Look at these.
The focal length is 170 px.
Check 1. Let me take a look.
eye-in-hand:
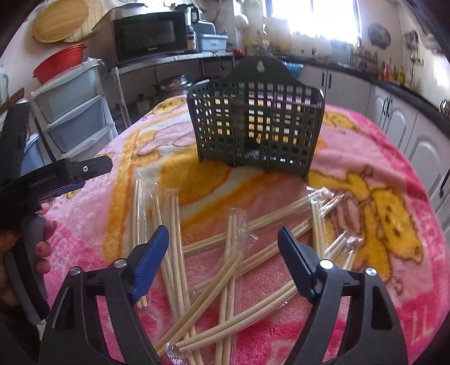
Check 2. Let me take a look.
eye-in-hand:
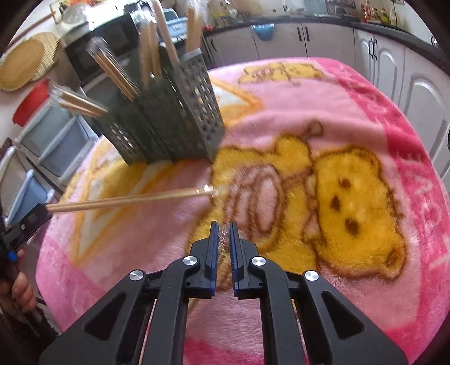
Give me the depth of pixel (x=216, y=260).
8.2 cm

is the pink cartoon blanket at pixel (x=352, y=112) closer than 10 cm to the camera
no

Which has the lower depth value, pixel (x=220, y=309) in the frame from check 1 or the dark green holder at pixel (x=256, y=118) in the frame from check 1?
pixel (x=220, y=309) in the frame from check 1

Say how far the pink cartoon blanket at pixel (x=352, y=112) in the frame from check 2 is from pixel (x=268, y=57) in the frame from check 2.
132.2 cm

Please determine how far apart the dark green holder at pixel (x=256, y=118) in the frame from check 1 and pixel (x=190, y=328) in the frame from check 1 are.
23.1 cm

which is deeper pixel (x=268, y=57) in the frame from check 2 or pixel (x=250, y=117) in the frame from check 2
pixel (x=268, y=57) in the frame from check 2

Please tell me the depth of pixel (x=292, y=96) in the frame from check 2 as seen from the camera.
24.7 cm

